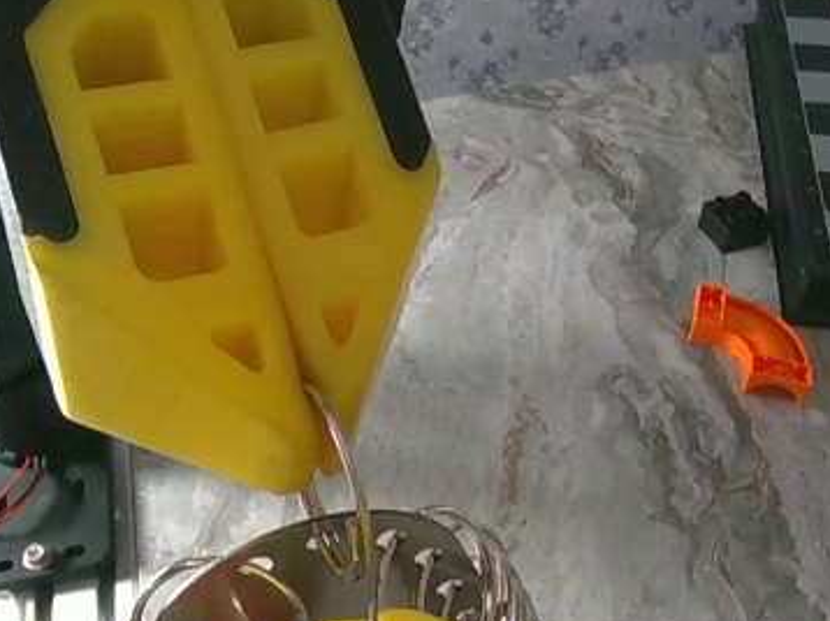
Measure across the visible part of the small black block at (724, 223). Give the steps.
True span: about 4.0 cm
Edge pixels: (702, 230), (765, 213)
Span in the image = sqrt((765 - 702)^2 + (230 - 213)^2) = 65 px
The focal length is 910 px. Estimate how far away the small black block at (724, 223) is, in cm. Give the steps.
Depth = focal length * true span / span in the image = 910 * 4.0 / 65 = 56.0 cm
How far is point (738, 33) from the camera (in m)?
0.812
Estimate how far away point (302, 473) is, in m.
0.105
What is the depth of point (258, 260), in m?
0.103
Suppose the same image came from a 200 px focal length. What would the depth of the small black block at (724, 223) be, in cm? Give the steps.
Depth = focal length * true span / span in the image = 200 * 4.0 / 65 = 12.3 cm
